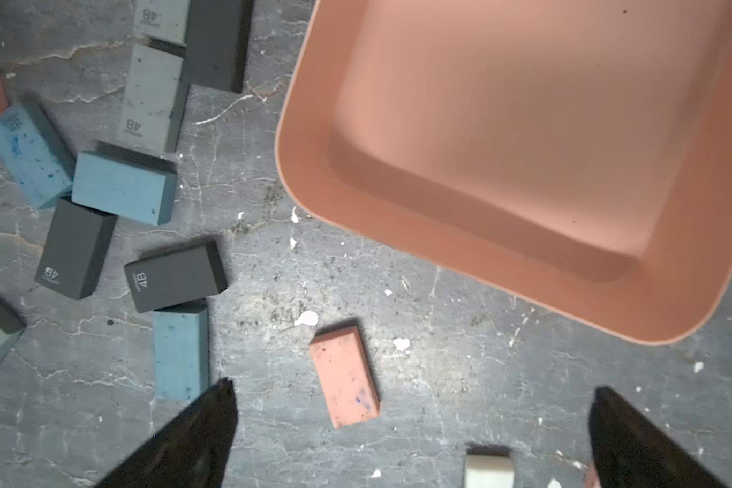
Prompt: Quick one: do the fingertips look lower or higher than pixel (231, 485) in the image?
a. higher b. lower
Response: a. higher

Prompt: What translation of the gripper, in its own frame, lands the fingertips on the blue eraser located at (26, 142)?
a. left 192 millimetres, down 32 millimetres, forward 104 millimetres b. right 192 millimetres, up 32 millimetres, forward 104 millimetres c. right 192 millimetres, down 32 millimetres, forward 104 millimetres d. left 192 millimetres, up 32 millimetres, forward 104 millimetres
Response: d. left 192 millimetres, up 32 millimetres, forward 104 millimetres

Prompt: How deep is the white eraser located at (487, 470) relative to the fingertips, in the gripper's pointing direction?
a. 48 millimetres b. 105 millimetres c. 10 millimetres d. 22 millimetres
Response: a. 48 millimetres

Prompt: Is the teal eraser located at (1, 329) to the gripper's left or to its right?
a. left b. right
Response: a. left

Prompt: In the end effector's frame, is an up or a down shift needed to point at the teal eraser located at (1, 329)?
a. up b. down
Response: b. down

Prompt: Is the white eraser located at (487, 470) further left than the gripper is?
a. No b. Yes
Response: a. No

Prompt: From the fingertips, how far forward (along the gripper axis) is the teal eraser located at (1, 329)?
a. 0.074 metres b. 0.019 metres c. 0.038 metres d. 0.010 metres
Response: a. 0.074 metres

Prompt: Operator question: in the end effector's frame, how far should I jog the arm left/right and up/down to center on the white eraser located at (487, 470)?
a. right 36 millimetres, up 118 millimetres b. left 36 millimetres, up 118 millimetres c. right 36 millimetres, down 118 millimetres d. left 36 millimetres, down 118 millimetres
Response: c. right 36 millimetres, down 118 millimetres

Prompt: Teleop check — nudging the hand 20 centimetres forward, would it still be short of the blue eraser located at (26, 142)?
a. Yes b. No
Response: b. No

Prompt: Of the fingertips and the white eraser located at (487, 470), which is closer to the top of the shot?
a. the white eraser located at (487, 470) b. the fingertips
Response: b. the fingertips

